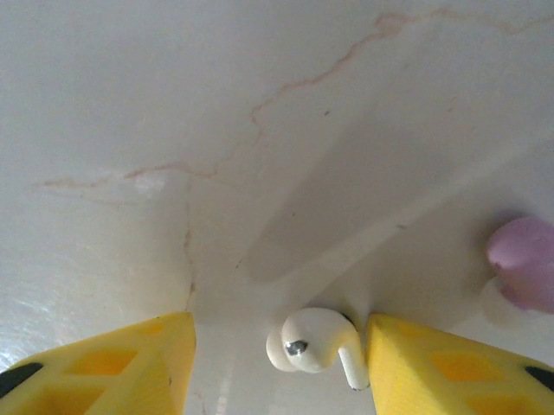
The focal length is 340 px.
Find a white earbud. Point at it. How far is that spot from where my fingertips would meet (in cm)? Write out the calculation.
Where the fingertips would meet: at (280, 329), depth ≈ 9.4 cm
White earbud: at (310, 339), depth ≈ 8.4 cm
Ahead = object depth - fingertip depth = 8.4 - 9.4 = -1.0 cm
Right of the fingertips ≈ 0.7 cm
Down from the fingertips ≈ -0.1 cm
Total distance = sqrt(ahead^2 + right^2 + down^2) = sqrt((-1.0)^2 + 0.7^2 + (-0.1)^2) = 1.2 cm
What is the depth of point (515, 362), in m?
0.065
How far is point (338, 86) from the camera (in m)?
0.063
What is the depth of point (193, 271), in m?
0.088
